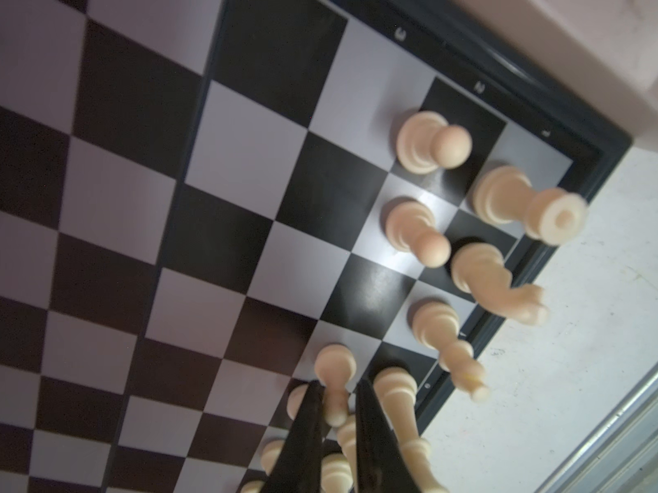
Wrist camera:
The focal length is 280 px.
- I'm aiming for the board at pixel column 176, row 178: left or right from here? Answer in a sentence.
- Relative to the gripper, the board is on the left.
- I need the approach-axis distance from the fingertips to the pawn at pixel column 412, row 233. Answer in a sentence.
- The approach-axis offset between the TCP and the pawn at pixel column 412, row 233 is 0.01 m.
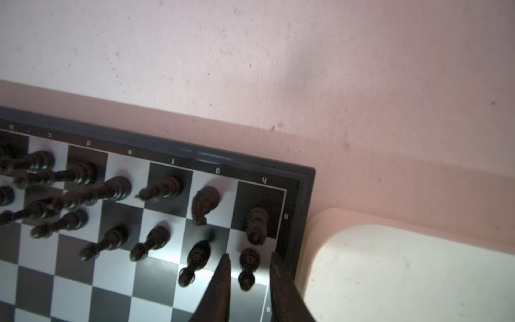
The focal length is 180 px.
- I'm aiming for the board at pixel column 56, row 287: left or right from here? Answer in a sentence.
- Relative to the gripper, the board is on the left.
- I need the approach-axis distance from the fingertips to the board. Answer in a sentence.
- The approach-axis offset between the TCP and the board is 0.01 m.
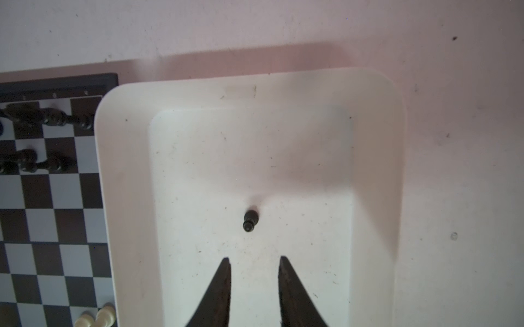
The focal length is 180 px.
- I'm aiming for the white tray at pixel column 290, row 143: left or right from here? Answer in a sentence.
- Relative to the gripper, the white tray is on the right.
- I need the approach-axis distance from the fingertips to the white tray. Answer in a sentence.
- The approach-axis offset between the TCP and the white tray is 0.07 m.
